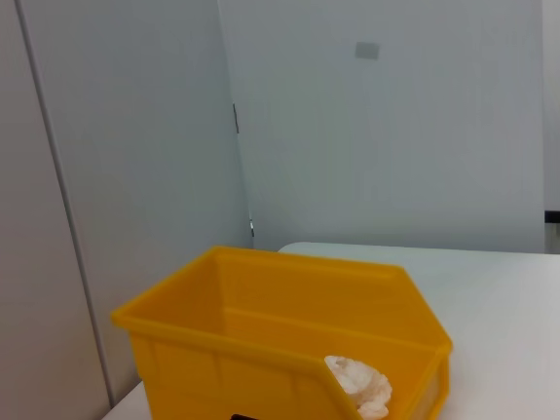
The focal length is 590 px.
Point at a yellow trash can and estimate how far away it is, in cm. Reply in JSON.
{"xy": [230, 343], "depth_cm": 39.1}
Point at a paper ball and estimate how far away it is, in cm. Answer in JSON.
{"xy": [357, 383], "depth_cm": 45.8}
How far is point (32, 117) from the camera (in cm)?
48.2
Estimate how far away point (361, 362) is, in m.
0.48
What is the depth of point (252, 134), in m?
0.86
